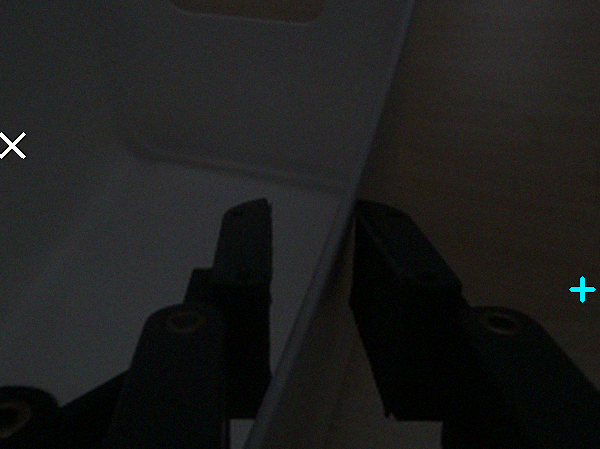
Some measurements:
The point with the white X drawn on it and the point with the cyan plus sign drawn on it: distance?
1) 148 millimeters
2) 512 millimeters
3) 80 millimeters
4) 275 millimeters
4
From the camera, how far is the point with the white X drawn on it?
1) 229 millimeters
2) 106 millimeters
1
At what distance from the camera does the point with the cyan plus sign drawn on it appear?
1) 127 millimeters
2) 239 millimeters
2
